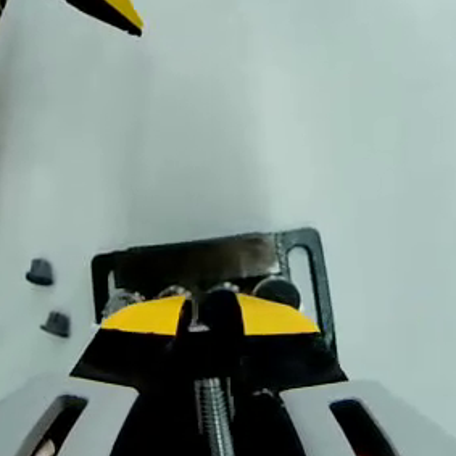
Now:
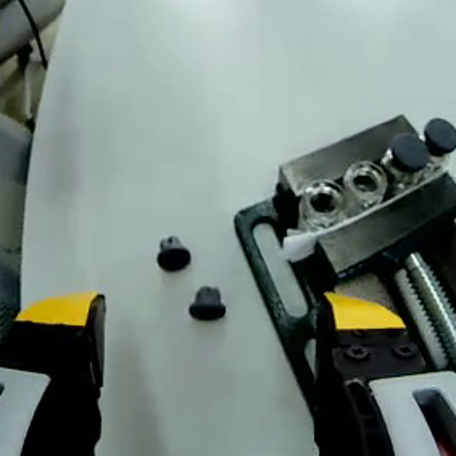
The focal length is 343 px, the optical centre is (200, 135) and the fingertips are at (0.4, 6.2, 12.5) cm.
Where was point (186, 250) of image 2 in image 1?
[46, 278]
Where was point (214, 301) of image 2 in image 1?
[59, 328]
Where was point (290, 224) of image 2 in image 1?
[142, 288]
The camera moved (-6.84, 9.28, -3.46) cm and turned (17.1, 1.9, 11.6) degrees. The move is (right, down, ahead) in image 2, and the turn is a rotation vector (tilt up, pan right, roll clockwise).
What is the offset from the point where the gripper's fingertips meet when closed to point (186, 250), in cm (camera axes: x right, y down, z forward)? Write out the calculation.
In image 1: (46, 278)
Lens distortion: too large to triangulate
Depth: about 17.8 cm
Right of the camera: about -0.8 cm
Down from the camera: about 6.2 cm
Offset = (right, down, depth) - fingertips = (-0.8, 6.2, 17.8) - (0.4, 6.2, 12.5) = (-1.2, 0.0, 5.3) cm
Is that point where the fingertips would close? no
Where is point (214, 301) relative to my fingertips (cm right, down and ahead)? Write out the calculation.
In image 1: (59, 328)
Lens distortion: too large to triangulate
Depth: about 15.6 cm
Right of the camera: about 0.6 cm
Down from the camera: about 8.3 cm
Offset = (right, down, depth) - fingertips = (0.6, 8.3, 15.6) - (0.4, 6.2, 12.5) = (0.2, 2.1, 3.1) cm
Is that point where the fingertips would close? no
